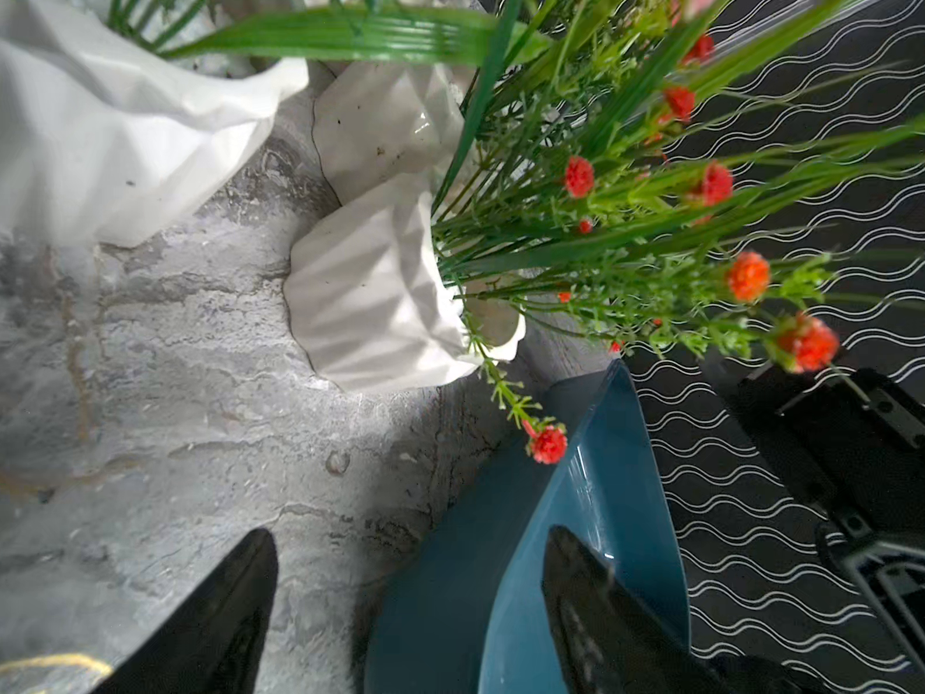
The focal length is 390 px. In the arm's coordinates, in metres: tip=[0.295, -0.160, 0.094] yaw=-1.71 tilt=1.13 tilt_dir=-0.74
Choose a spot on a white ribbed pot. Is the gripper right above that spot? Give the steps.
White ribbed pot: at (379, 329)
Spot straight below the gripper: (238, 535)
Gap right in the image: about 0.020 m
Gap up in the image: about 0.071 m
Image right, in the arm's axes = (cos(yaw), sin(yaw)) = (cos(-1.71), sin(-1.71)) = (-0.139, -0.990)
Image up, in the arm's axes = (-sin(yaw), cos(yaw)) = (0.990, -0.139)
Move = gap right * image right + gap up * image up = 0.020 * (-0.139, -0.990) + 0.071 * (0.990, -0.139) = (0.068, -0.030) m
Target = tip + move = (0.295, -0.160) + (0.068, -0.030) = (0.363, -0.190) m
Distance to move = sqrt(0.068^2 + (-0.030)^2) = 0.074 m
Lined up (within 0.02 m)? 0.074 >= 0.02, so no
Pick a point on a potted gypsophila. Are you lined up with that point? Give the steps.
Potted gypsophila: at (593, 234)
Spot straight below the gripper: (238, 535)
Gap right in the image: about 0.027 m
Gap up in the image: about 0.080 m
Image right, in the arm's axes = (cos(yaw), sin(yaw)) = (cos(-1.71), sin(-1.71)) = (-0.139, -0.990)
Image up, in the arm's axes = (-sin(yaw), cos(yaw)) = (0.990, -0.139)
Move = gap right * image right + gap up * image up = 0.027 * (-0.139, -0.990) + 0.080 * (0.990, -0.139) = (0.075, -0.038) m
Target = tip + move = (0.295, -0.160) + (0.075, -0.038) = (0.370, -0.198) m
Distance to move = sqrt(0.075^2 + (-0.038)^2) = 0.084 m
Lined up (within 0.02 m)? 0.084 >= 0.02, so no
